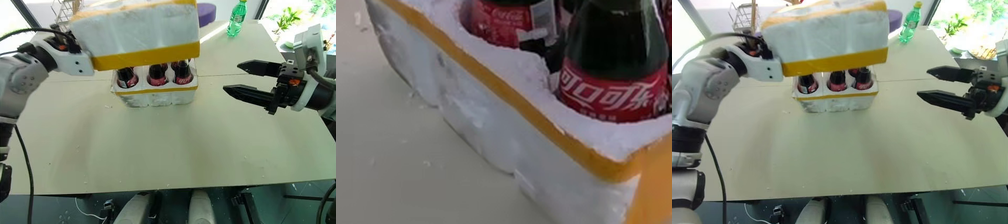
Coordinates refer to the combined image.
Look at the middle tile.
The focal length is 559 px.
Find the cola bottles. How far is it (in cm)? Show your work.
Location: (612, 52)
Edges: (567, 34), (662, 25)
Size in pixels = √((662 − 567)² + (34 − 25)²) = 95 px
Real size ≈ 4.0 cm
Distance from the camera = focal length × real size / size in pixels = 559 × 4.0 / 95 = 23.5 cm
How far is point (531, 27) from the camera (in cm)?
29.2
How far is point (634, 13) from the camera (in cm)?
22.6
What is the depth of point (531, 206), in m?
0.334
